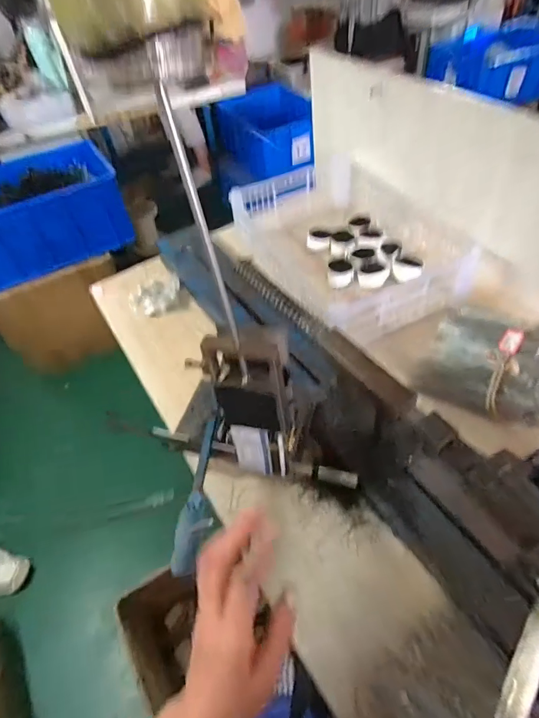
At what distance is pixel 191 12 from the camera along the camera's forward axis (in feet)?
0.590

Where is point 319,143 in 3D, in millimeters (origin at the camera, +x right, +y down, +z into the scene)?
(111, -481, 919)

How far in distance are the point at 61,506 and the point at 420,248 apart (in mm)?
1204

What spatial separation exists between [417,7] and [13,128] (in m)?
2.084

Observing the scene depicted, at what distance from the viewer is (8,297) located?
134.3cm

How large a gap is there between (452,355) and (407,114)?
416 millimetres

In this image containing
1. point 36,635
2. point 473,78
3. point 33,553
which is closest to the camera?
point 36,635

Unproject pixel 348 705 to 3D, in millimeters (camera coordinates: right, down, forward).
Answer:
(75, 326, 388)

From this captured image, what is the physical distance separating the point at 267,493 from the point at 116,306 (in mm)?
471

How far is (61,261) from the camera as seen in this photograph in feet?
4.671

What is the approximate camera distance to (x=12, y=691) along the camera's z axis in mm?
935

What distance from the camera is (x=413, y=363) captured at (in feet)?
2.109

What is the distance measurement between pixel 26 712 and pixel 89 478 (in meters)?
0.552

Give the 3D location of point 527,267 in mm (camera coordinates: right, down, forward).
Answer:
(412, -146, 658)

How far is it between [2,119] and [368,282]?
1.412m

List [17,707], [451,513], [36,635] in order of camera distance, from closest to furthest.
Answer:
[451,513] < [17,707] < [36,635]

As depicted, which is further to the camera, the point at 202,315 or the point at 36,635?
the point at 36,635

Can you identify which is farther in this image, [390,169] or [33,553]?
[33,553]

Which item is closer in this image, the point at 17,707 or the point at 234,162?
the point at 17,707

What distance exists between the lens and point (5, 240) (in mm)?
1302

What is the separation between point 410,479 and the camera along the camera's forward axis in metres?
0.475

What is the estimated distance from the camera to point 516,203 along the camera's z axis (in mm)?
626

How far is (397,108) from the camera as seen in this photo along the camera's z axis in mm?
701
